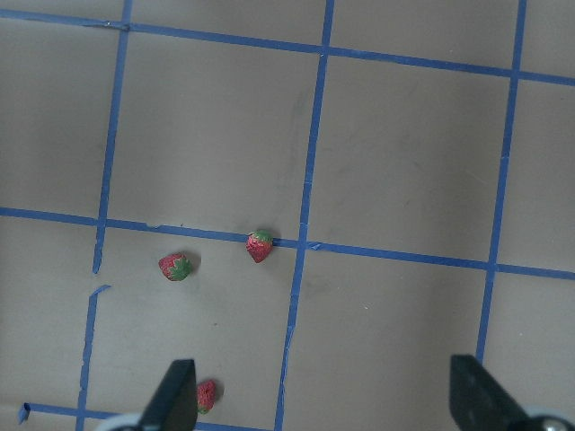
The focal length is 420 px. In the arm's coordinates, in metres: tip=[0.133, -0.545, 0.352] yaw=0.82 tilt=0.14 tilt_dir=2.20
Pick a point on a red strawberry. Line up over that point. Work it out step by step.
Red strawberry: pixel (260, 240)
Spot straight below the gripper: (295, 274)
Error right in the picture ~ -0.039 m
Error up in the picture ~ 0.043 m
Picture right, in the arm's axes = (cos(yaw), sin(yaw)) = (cos(0.82), sin(0.82)) = (0.682, 0.731)
Picture up, in the arm's axes = (-sin(yaw), cos(yaw)) = (-0.731, 0.682)
Move = error right * picture right + error up * picture up = -0.039 * (0.682, 0.731) + 0.043 * (-0.731, 0.682) = (-0.058, 0.001) m
New position = tip + move = (0.133, -0.545) + (-0.058, 0.001) = (0.075, -0.544) m
Length of the move = sqrt((-0.058)**2 + 0.001**2) = 0.058 m
Lined up already (within 0.02 m)? 0.058 >= 0.02, so no
